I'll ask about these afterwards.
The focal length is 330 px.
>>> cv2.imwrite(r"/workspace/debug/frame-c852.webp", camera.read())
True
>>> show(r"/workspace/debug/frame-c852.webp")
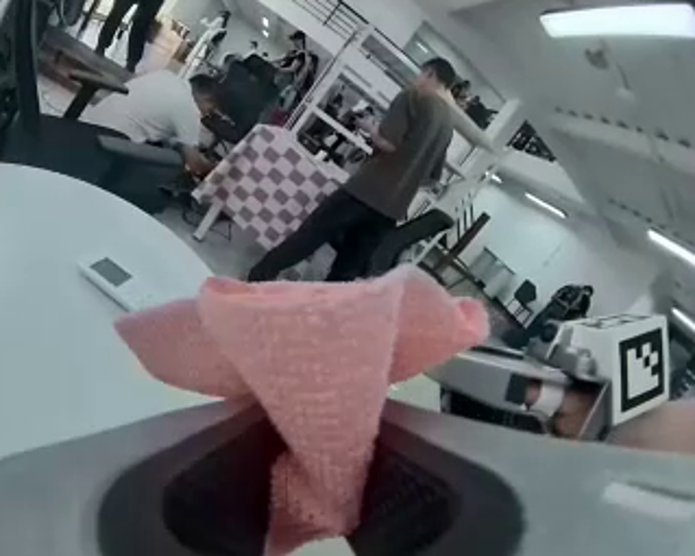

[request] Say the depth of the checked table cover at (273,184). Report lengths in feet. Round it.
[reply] 5 feet
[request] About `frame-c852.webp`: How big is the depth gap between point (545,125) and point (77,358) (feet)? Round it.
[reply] 11 feet
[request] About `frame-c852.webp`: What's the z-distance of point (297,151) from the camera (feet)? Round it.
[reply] 5 feet
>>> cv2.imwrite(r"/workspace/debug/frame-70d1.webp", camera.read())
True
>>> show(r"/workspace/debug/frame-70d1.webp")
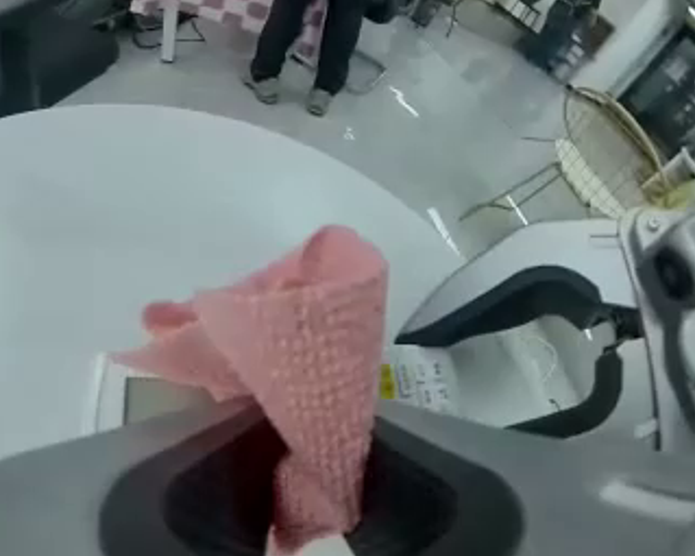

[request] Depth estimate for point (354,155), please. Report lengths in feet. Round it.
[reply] 4 feet
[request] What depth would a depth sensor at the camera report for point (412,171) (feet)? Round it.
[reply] 5 feet
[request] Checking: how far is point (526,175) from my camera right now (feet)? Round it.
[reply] 6 feet
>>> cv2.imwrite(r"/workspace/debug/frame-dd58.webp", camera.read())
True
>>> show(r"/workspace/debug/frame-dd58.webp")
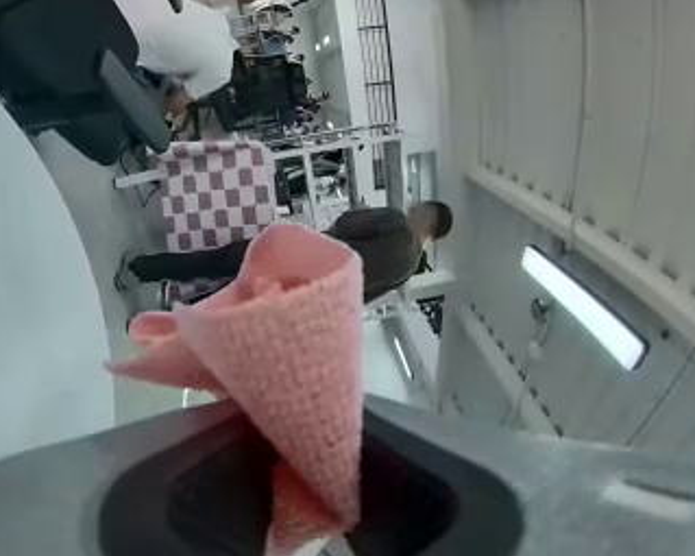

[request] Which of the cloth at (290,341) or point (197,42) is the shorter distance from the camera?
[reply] The cloth at (290,341)
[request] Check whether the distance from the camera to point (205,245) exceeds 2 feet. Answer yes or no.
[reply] Yes
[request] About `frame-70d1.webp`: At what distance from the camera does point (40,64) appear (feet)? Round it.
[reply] 1 foot
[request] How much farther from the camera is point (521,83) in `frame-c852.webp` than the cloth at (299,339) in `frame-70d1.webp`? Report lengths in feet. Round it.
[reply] 11 feet
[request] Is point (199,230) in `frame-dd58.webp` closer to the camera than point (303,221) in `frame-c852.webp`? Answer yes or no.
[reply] Yes
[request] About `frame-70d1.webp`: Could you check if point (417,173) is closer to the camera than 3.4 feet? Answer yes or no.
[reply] No
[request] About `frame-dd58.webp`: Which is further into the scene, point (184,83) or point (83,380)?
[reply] Point (184,83)
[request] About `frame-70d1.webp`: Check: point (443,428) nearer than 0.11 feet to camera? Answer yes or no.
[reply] No
